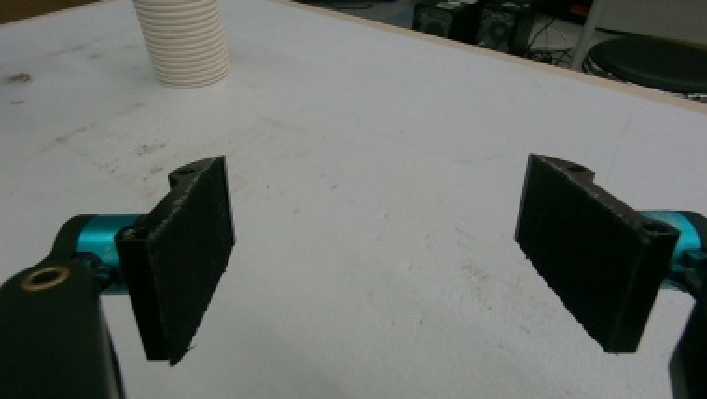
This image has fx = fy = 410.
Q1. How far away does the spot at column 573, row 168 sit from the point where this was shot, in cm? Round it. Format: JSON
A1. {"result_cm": 10}

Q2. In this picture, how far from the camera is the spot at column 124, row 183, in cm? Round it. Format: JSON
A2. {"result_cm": 27}

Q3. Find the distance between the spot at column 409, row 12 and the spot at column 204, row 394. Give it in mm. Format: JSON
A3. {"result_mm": 2882}

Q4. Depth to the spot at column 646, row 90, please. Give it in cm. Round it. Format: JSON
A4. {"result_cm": 40}

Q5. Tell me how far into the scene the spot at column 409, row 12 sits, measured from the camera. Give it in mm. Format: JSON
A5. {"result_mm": 2692}

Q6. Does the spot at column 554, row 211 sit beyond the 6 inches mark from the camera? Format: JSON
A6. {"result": false}

